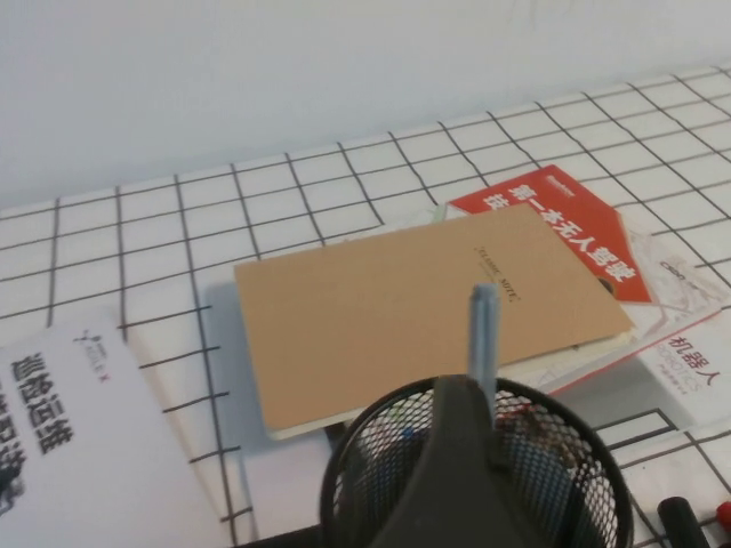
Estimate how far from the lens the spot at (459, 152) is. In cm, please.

60.1 cm.

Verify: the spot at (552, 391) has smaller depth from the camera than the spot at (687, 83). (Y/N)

Y.

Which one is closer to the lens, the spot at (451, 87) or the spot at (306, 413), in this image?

The spot at (306, 413).

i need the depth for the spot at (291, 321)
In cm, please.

41.5 cm.

